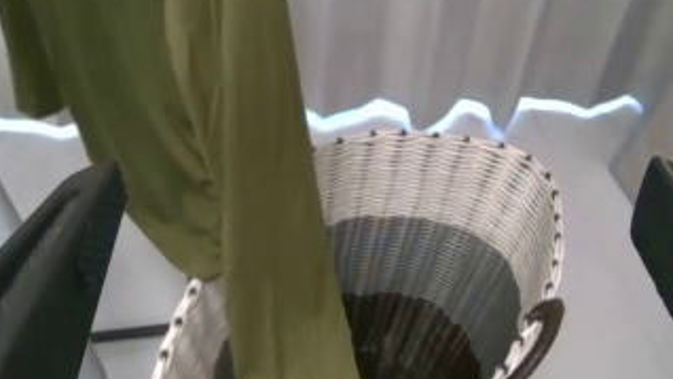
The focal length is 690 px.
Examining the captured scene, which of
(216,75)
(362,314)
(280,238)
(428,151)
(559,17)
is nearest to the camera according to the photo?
(216,75)

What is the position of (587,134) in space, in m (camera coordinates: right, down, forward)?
(0.581, -0.129, 1.596)

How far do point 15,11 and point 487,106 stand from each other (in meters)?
1.12

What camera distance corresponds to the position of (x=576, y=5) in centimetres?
140.2

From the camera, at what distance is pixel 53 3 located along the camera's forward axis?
622 millimetres

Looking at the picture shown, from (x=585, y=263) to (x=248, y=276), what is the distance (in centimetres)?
95.4

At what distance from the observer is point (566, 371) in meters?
1.13

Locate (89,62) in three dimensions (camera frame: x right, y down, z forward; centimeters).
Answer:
(-23.2, -12.0, 63.9)

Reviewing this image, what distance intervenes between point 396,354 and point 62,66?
2.163ft

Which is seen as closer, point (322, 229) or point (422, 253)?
point (322, 229)

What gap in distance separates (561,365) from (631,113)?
0.78 metres

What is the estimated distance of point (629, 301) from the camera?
1249mm

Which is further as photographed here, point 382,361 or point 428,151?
point 382,361

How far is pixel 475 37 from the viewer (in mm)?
1418

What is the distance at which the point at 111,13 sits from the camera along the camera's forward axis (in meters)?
0.59

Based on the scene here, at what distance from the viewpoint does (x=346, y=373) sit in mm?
591

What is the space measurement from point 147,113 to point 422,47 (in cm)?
87.1

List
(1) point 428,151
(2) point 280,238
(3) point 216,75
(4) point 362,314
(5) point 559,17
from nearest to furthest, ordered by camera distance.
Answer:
(3) point 216,75 < (2) point 280,238 < (1) point 428,151 < (4) point 362,314 < (5) point 559,17

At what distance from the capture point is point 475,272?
3.126 ft

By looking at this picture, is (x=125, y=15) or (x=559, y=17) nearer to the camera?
(x=125, y=15)

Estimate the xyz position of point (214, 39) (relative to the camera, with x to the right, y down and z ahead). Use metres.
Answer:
(-0.076, -0.094, 0.426)

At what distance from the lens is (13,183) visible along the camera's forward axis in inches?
53.16

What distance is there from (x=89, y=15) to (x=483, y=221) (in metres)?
0.55
